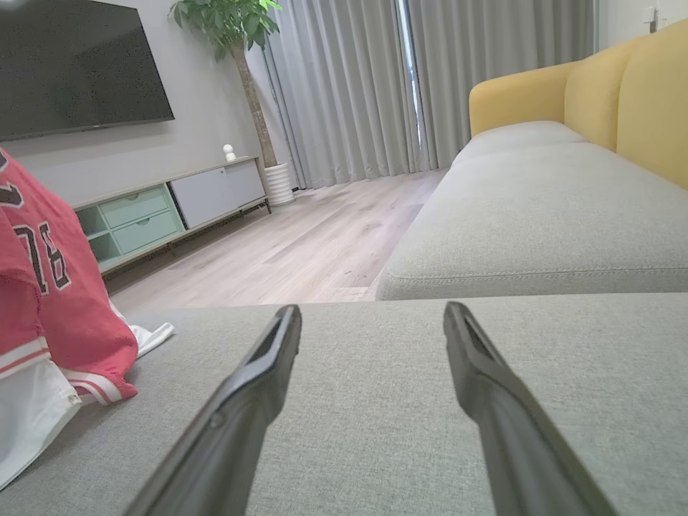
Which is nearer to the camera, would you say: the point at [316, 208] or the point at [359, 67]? The point at [316, 208].
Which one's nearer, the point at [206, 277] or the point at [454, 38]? The point at [206, 277].
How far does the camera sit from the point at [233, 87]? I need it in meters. 3.37 m.
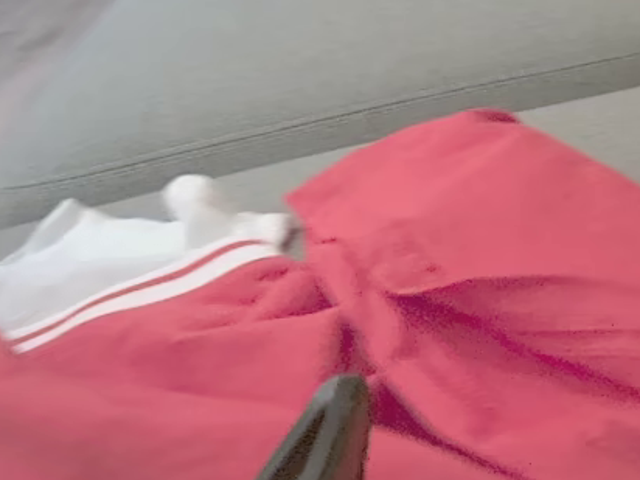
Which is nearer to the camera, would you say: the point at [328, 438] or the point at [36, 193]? The point at [328, 438].
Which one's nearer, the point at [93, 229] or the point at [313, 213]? The point at [313, 213].
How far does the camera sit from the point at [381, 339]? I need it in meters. 0.18 m.
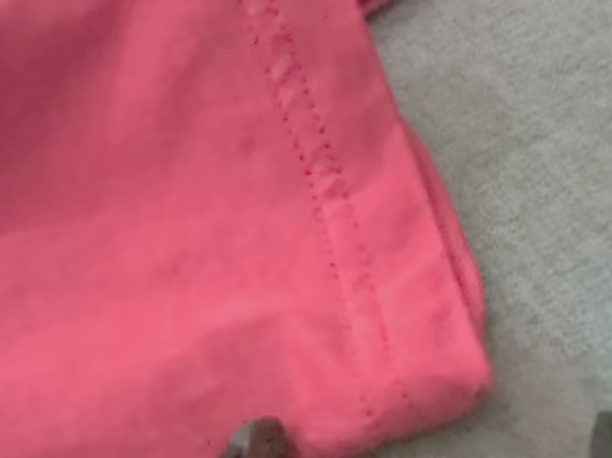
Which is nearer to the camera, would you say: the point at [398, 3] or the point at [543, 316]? The point at [543, 316].
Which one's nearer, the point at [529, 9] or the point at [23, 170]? The point at [23, 170].
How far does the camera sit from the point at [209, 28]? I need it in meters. 0.13 m.
